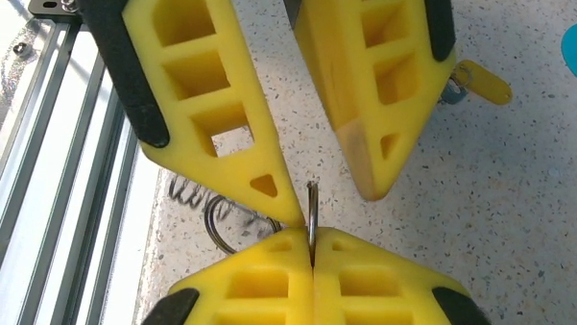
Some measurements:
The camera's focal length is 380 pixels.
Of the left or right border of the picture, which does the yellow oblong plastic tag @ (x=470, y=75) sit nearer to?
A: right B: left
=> A
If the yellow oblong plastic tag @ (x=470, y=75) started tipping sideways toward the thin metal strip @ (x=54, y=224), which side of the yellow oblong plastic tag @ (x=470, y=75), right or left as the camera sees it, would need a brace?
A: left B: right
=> A
